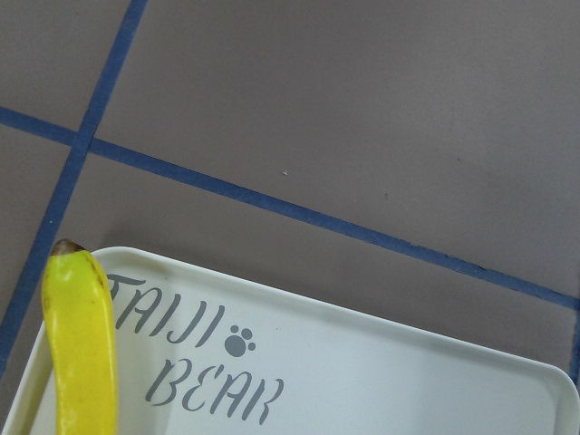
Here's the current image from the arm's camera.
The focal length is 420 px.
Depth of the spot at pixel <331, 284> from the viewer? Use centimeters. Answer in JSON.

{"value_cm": 29.2}

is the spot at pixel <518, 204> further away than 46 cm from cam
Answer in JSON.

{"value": false}

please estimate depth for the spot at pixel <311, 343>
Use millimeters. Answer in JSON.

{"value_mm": 281}

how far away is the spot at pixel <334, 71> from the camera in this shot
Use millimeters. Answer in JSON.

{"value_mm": 312}

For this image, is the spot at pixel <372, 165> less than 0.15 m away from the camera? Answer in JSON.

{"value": false}

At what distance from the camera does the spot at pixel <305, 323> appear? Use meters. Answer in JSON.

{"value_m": 0.281}

